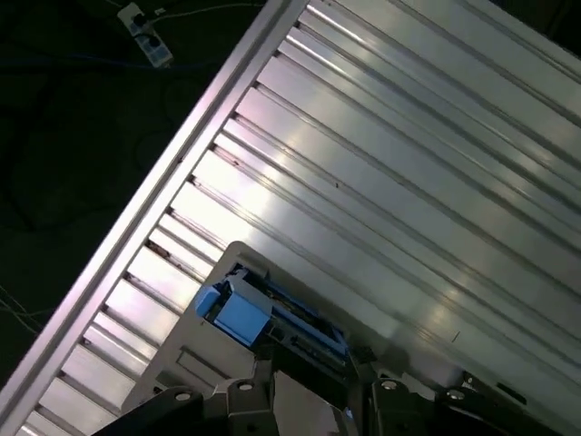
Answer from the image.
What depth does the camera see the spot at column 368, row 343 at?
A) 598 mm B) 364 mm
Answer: B)
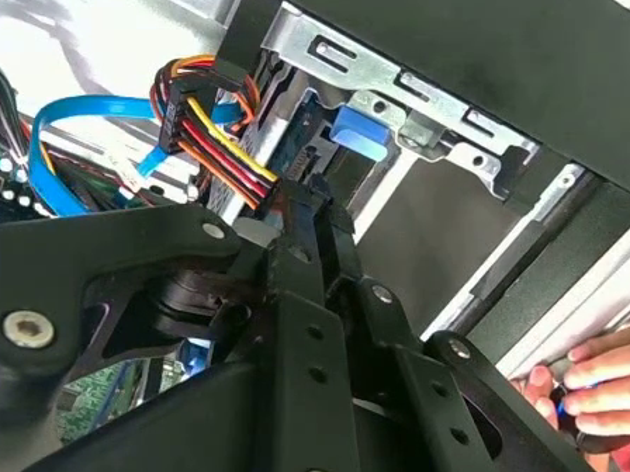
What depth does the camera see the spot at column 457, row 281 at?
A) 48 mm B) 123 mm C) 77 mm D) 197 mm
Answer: D)
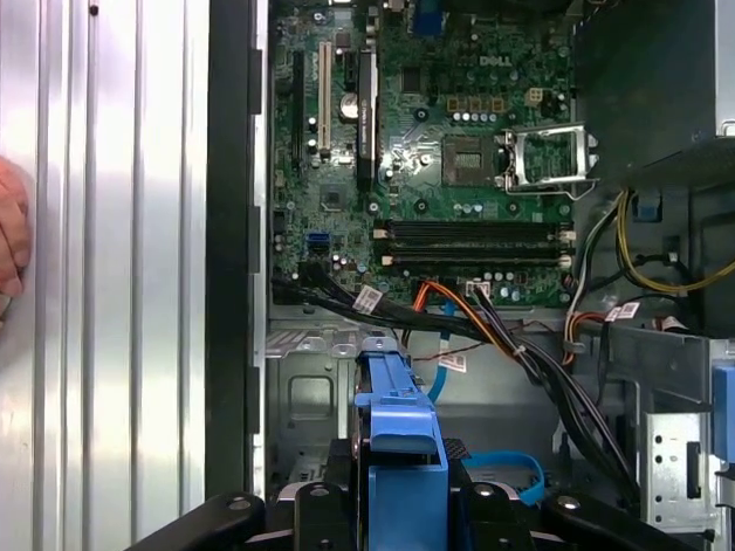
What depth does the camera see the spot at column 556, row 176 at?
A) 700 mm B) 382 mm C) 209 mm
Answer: B)
